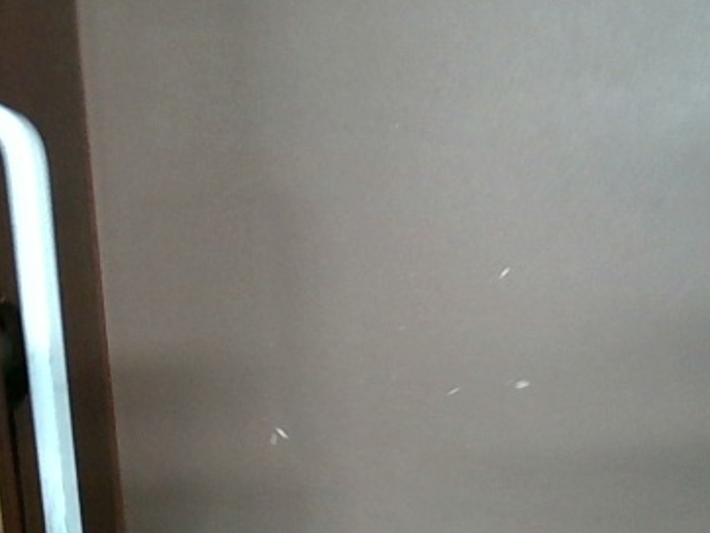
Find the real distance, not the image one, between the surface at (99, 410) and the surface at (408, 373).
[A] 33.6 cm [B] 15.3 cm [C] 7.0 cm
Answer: [B] 15.3 cm
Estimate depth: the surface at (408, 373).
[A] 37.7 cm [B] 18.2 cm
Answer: [A] 37.7 cm
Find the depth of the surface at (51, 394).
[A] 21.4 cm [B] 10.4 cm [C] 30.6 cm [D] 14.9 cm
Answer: [A] 21.4 cm
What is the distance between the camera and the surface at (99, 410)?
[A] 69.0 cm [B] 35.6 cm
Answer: [B] 35.6 cm
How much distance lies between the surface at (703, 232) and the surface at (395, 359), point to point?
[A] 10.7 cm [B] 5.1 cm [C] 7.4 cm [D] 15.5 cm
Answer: [D] 15.5 cm
